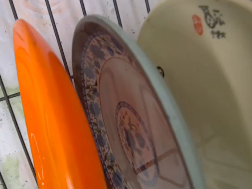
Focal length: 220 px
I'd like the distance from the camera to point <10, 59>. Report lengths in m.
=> 0.188 m.
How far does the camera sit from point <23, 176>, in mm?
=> 200 mm.
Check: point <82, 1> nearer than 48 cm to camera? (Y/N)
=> Y.
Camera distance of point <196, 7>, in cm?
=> 12.2 cm.
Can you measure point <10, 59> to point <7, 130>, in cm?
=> 6.0 cm.
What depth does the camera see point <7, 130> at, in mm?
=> 193 mm.
